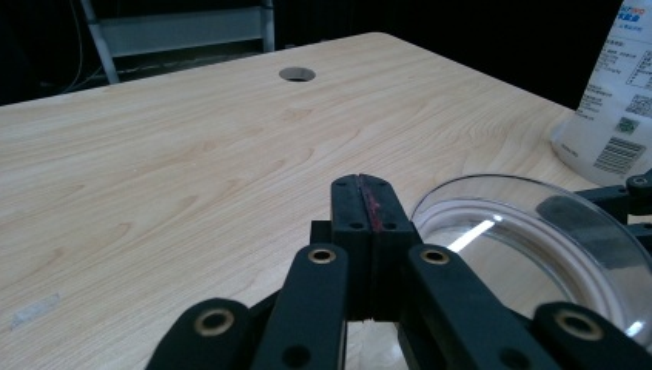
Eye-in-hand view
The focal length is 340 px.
[request] Is pixel <338, 272> in excess of 9 cm from the lens? Reply YES or NO.
[reply] NO
[request] What depth would a depth sensor at the camera report for the carton at pixel <615, 99>? Answer in centimeters.
[reply] 28.6 cm
[request] Depth to pixel <71, 258>, please. Answer in centimeters.
[reply] 21.7 cm
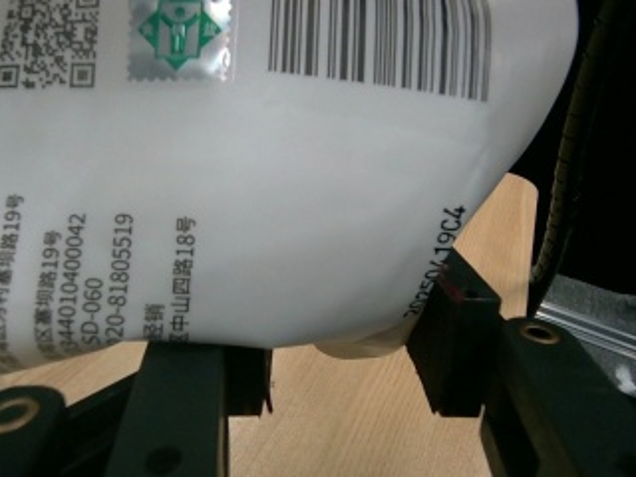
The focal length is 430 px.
[request] Is pixel <253, 330> in excess of 5 cm from the lens? Reply YES or NO.
[reply] YES
[request] What depth would a depth sensor at the camera report for the pouch at pixel <219, 199>? Answer in centimeters.
[reply] 5.7 cm
[request] Depth to pixel <438, 346>, please. Answer in centimeters.
[reply] 7.7 cm
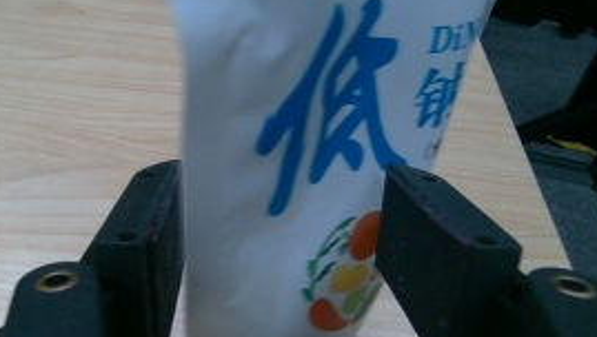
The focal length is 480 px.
[request] Is pixel <43, 304> in excess of 3 cm from the lens? Reply YES or NO.
[reply] YES
[request] What depth would a depth sensor at the camera report for pixel <36, 196>? Answer in centimeters.
[reply] 20.7 cm
[request] Depth to pixel <120, 96>, please. Answer in centimeters.
[reply] 27.1 cm
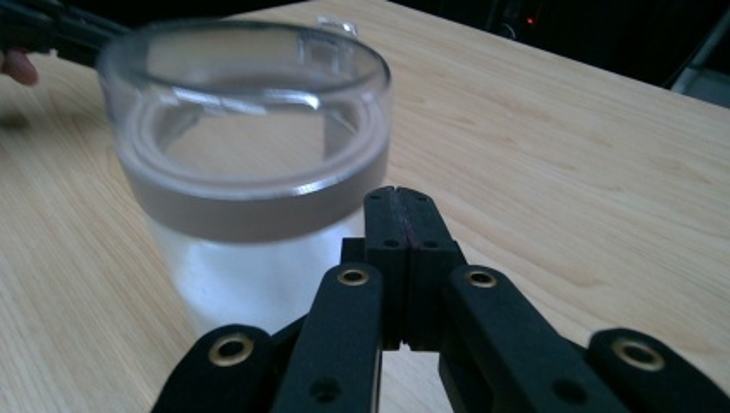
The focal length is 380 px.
[request] Is pixel <43, 23> in excess of 10 cm from the lens? Reply YES or NO.
[reply] YES
[request] What depth would a depth sensor at the camera report for pixel <674, 76>? Answer in centimeters.
[reply] 127.0 cm
[request] Depth to pixel <19, 310>, please. Answer in centimeters.
[reply] 15.6 cm
